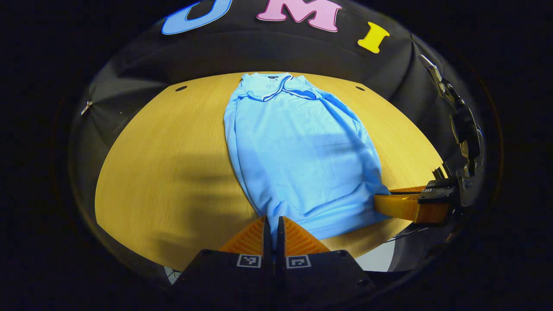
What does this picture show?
A fisheye view from a gripper shows a light blue garment lying on a light wood table, with orange gripper fingers in view and colorful letters on a dark backdrop.

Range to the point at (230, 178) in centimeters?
17.7 cm

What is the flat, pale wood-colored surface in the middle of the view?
It is a tabletop.

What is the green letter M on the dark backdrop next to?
The letter M is pink, not green, and it is next to a yellow letter I.

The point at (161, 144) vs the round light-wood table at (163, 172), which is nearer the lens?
The round light-wood table at (163, 172)

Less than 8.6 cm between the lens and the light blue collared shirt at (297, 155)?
No

